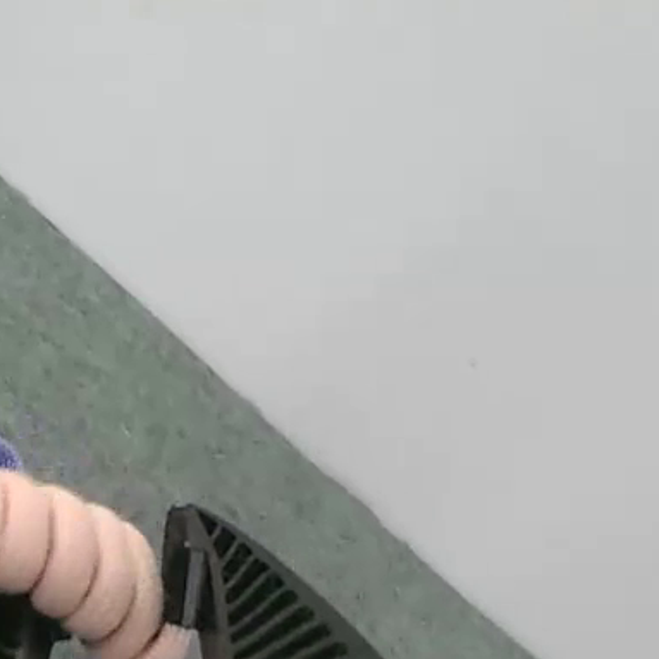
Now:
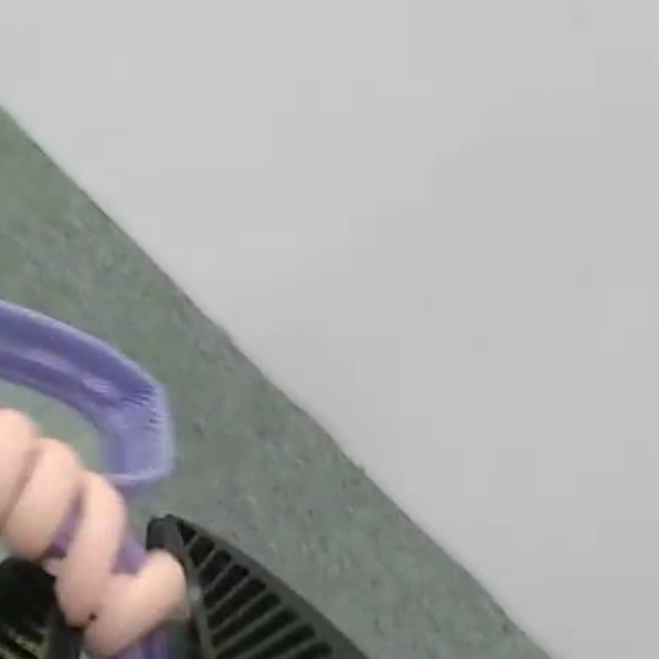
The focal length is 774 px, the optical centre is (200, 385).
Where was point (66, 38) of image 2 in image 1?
[76, 113]
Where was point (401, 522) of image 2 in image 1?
[452, 598]
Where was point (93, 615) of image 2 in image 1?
moved
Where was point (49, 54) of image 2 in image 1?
[59, 129]
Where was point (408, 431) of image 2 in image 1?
[453, 499]
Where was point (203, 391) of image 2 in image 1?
[234, 468]
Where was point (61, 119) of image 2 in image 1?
[73, 194]
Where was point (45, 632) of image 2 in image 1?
on the gripper
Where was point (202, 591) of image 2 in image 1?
on the gripper
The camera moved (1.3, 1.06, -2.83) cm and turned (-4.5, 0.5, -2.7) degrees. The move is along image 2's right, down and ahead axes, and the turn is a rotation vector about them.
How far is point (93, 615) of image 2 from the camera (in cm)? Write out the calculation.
Same point in image 1: it moved, so can't triangulate
Depth ≈ 10.3 cm
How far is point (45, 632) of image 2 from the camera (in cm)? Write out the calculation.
Same point in image 1: it moves with the camera, so can't triangulate
Depth ≈ 9.7 cm
